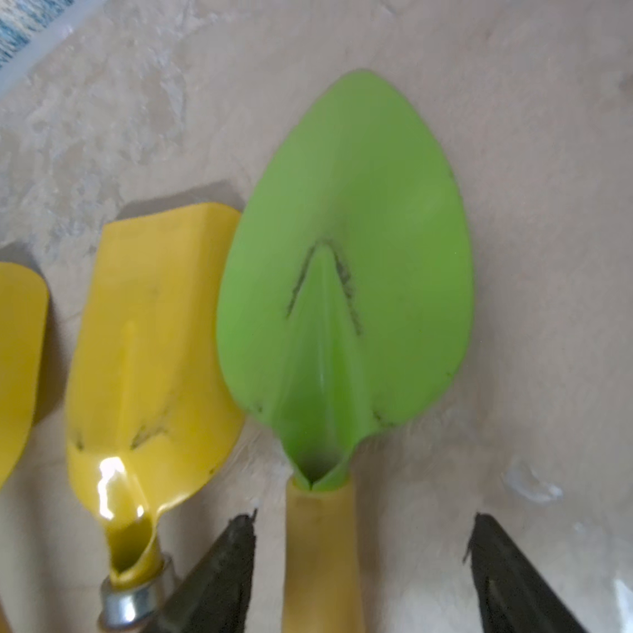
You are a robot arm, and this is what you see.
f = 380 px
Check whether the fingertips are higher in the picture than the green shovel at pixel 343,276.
no
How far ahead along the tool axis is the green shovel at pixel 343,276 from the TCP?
2.4 centimetres
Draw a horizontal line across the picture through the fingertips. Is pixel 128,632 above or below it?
below
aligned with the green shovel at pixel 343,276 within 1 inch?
no
